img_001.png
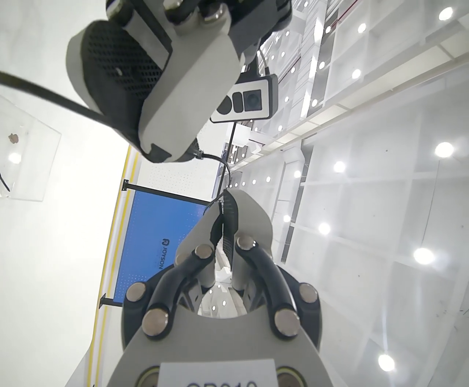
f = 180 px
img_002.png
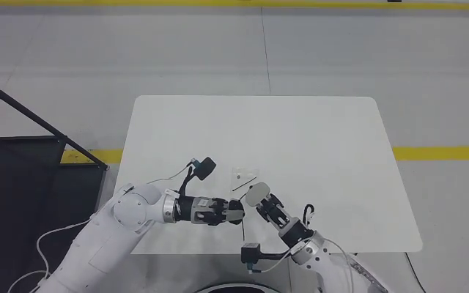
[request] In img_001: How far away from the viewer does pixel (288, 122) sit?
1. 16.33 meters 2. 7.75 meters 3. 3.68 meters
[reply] 3
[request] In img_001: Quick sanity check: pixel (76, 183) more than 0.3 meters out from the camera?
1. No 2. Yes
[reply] 2
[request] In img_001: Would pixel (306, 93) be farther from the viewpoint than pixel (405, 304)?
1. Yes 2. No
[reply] 1
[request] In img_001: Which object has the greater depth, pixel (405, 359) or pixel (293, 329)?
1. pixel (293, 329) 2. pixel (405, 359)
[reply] 2
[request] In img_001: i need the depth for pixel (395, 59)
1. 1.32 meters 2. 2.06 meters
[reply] 2
